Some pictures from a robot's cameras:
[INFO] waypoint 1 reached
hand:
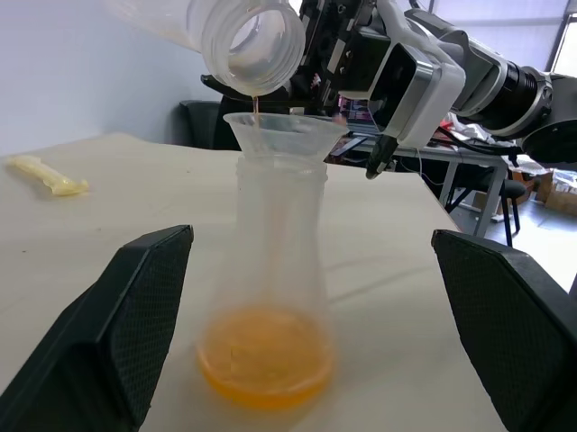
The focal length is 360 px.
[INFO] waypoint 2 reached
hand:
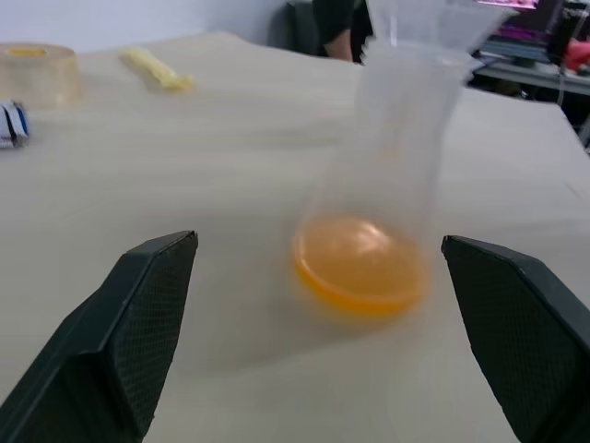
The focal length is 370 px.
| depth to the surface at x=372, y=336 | 16.9cm |
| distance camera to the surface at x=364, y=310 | 18.2cm |
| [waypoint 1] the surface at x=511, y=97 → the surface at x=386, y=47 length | 16.0cm |
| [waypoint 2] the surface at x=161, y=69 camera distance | 50.7cm |
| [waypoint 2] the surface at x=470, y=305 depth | 8.8cm |
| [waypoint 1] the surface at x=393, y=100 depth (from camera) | 18.6cm |
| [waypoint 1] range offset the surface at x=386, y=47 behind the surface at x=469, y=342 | 10.2cm |
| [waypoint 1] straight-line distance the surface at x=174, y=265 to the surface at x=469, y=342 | 7.1cm |
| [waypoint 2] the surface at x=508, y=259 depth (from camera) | 7.2cm |
